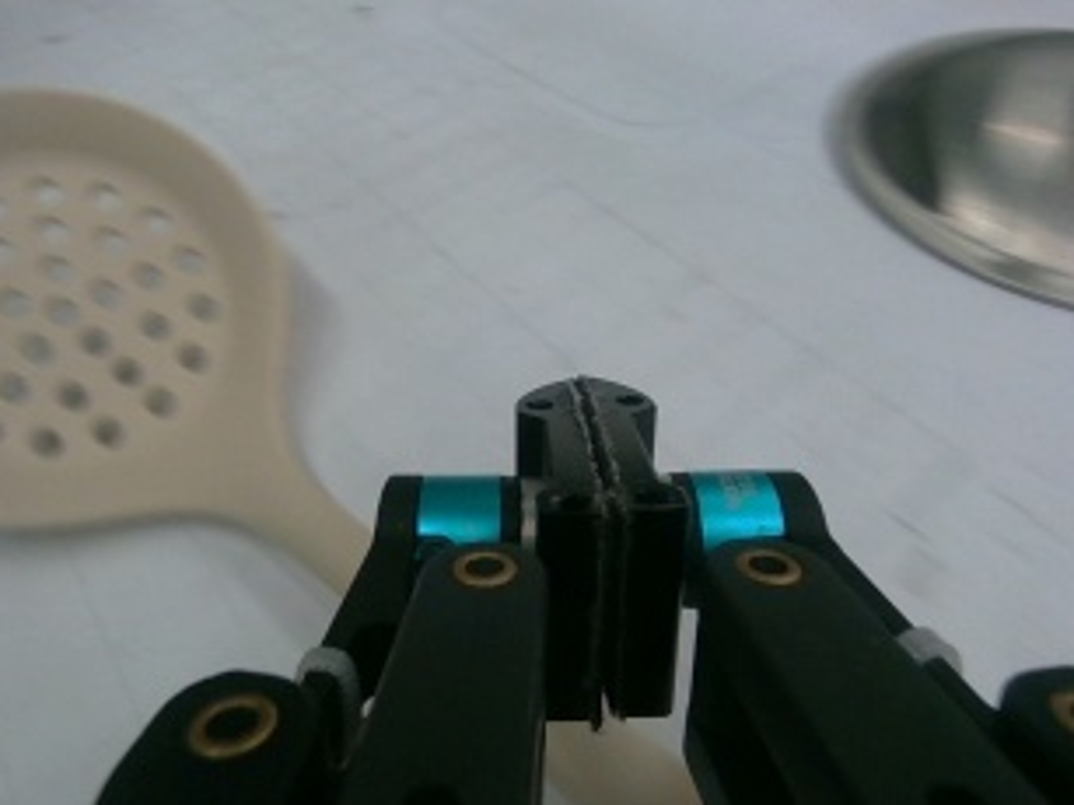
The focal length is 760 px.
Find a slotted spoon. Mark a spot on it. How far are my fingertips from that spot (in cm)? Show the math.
Where the fingertips would meet: pixel (559, 463), depth ≈ 11.2 cm
Slotted spoon: pixel (29, 288), depth ≈ 17.7 cm
Forward = object depth - fingertip depth = 17.7 - 11.2 = 6.5 cm
Right of the fingertips ≈ -11.9 cm
Down from the fingertips ≈ -3.7 cm
Total distance = sqrt(forward^2 + right^2 + down^2) = sqrt(6.5^2 + (-11.9)^2 + (-3.7)^2) = 14.1 cm
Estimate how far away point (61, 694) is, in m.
0.145
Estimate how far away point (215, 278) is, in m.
0.193
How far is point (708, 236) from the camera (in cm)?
21.2
